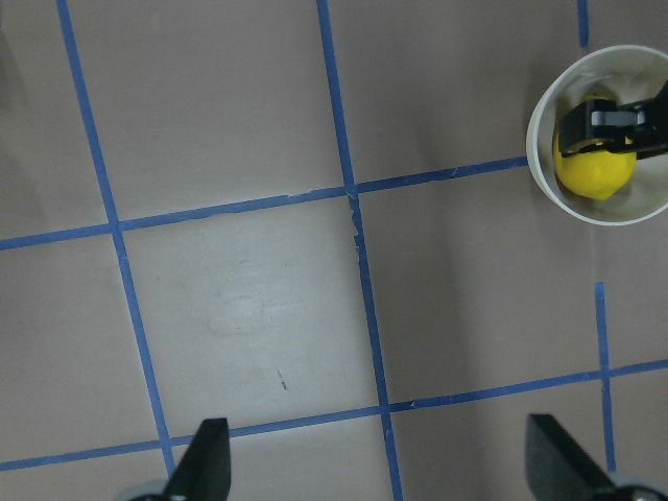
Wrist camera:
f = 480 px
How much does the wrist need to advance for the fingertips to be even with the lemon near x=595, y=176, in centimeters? About 28.6 centimeters, forward only.
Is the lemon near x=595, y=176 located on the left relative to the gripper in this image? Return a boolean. False
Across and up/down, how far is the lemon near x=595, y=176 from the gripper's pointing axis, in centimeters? Move 21.6 centimeters right and 9.4 centimeters up.
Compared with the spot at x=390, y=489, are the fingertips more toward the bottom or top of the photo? The fingertips are closer to the top edge than the spot at x=390, y=489.
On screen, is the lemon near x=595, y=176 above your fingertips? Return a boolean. True.
